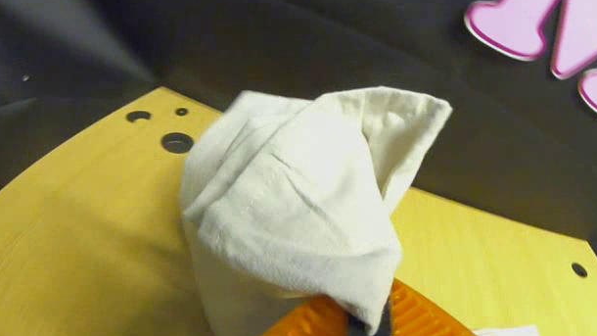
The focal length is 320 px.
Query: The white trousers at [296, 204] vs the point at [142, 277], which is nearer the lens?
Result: the white trousers at [296, 204]
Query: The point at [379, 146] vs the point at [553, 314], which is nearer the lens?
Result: the point at [379, 146]
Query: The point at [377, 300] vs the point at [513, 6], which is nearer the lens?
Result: the point at [377, 300]
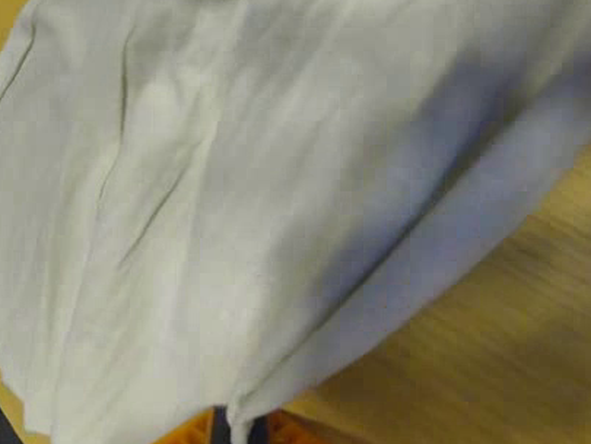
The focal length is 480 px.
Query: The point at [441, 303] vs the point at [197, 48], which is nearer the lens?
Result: the point at [441, 303]
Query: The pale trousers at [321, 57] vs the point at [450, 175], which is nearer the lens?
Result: the point at [450, 175]
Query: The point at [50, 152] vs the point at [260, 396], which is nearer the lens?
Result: the point at [260, 396]
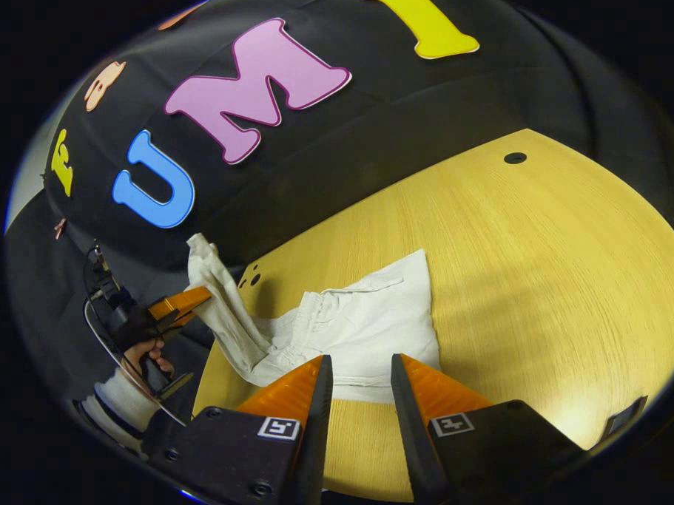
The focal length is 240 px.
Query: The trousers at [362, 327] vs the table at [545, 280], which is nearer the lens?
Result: the table
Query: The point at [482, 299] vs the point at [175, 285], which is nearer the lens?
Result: the point at [482, 299]
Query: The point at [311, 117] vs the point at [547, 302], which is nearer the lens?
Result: the point at [547, 302]
